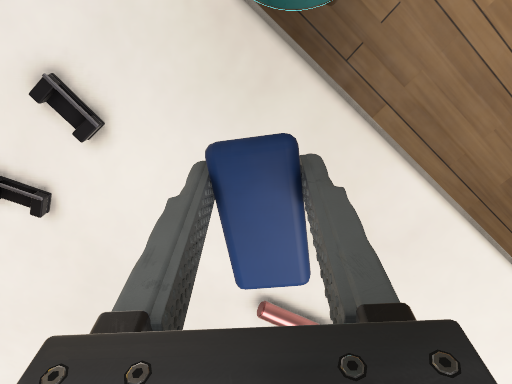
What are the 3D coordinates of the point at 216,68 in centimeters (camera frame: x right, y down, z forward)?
(-4.1, -12.7, 32.5)

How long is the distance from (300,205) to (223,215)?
0.038m

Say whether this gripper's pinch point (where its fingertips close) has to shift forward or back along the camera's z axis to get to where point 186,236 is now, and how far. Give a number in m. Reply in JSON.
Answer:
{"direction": "back", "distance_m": 0.060}

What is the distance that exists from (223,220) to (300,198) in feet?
0.131

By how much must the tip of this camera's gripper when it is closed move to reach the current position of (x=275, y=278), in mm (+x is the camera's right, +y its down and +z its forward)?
(10, 58, 6)

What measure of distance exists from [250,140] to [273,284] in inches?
3.27

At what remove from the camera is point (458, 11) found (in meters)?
0.932

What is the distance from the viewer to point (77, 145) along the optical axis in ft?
1.202

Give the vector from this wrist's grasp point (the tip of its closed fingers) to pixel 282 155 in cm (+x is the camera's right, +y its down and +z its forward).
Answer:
(1.1, -0.5, -2.8)

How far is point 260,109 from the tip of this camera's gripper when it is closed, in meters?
0.192

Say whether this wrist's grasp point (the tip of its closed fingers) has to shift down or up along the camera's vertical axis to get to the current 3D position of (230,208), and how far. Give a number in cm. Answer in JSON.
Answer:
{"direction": "down", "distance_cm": 1.9}

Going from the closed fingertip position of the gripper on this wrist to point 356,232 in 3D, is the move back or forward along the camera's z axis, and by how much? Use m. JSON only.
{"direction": "back", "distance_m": 0.066}

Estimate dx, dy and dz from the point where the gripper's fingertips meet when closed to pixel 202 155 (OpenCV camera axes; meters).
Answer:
(-0.063, -0.032, 0.200)

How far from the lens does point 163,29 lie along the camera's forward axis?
0.310 m

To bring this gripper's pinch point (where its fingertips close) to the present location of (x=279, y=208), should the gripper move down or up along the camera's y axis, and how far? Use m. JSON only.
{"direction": "down", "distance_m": 0.019}

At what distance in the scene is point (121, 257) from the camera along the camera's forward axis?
17.28 inches

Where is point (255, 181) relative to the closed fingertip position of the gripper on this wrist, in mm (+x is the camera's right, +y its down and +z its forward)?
(-1, 6, -21)

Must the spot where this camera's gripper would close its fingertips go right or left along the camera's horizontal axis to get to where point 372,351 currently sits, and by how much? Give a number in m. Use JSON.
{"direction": "right", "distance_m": 0.020}

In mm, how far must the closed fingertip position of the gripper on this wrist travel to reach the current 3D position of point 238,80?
194

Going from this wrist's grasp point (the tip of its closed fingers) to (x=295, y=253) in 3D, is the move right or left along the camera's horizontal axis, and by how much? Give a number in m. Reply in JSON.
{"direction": "right", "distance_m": 0.020}
